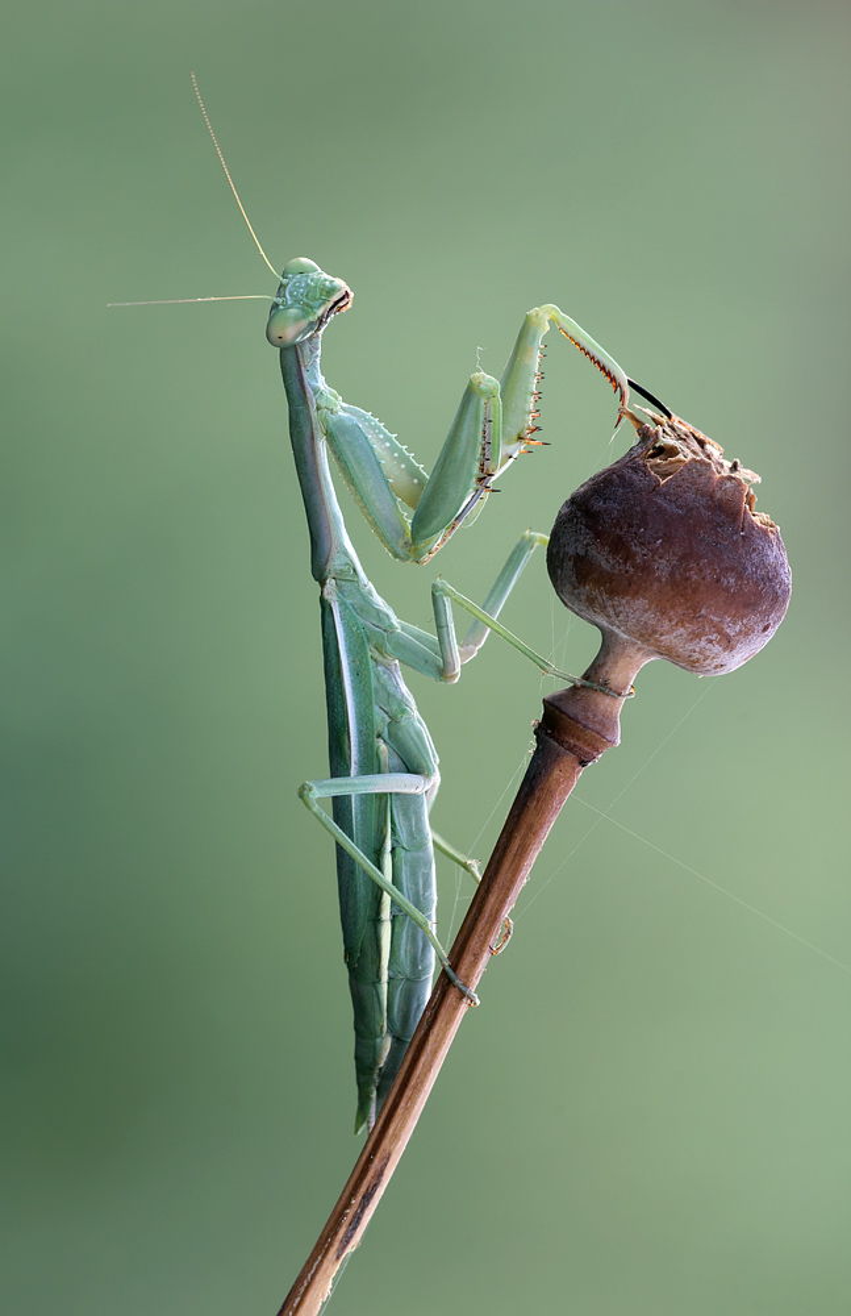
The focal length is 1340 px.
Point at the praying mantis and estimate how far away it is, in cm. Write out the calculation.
Position in the image: (382, 644)
Opposite edges: (192, 75), (366, 1125)
Size in pixels = √((366 - 192)² + (1125 - 75)²) = 1064 px
True size ≈ 7.2 cm
Distance = focal length · true size / size in pixels = 1340 · 7.2 / 1064 = 9.1 cm
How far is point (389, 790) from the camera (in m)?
0.092
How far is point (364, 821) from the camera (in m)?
0.094
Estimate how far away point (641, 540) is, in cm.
6.3
